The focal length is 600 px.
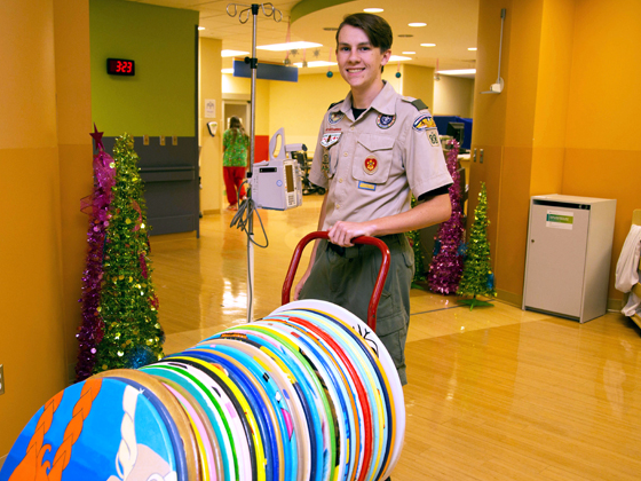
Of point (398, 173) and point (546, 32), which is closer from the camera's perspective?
point (398, 173)

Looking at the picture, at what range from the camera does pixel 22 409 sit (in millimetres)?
2531

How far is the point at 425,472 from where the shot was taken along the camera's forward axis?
8.39 feet

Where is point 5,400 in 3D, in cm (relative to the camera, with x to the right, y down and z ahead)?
(-127, 64, 242)

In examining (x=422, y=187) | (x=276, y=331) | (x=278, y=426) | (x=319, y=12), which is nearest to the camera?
(x=278, y=426)

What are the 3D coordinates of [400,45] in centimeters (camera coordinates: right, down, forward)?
(130, -318, 990)

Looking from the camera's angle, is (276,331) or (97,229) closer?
(276,331)

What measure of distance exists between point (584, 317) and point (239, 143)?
7.21 meters

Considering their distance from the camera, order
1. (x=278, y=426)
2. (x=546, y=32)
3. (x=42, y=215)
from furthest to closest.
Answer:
1. (x=546, y=32)
2. (x=42, y=215)
3. (x=278, y=426)

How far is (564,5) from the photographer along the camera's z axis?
4936 millimetres

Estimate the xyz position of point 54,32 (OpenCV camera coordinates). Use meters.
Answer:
(-1.34, -1.05, 3.04)

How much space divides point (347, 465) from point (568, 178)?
14.6ft

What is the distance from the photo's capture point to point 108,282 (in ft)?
9.94

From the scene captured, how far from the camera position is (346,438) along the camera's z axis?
54.8 inches

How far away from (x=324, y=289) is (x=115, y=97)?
5.83m

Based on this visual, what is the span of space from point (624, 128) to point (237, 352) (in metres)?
4.50

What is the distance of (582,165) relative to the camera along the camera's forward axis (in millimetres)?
5123

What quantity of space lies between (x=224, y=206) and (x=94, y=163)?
26.7 feet

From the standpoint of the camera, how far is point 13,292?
2420 millimetres

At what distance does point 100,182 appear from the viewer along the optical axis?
3.06 metres

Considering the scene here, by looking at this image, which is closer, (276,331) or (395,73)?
(276,331)

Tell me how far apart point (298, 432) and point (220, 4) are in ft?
21.8

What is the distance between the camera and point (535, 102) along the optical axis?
16.1ft
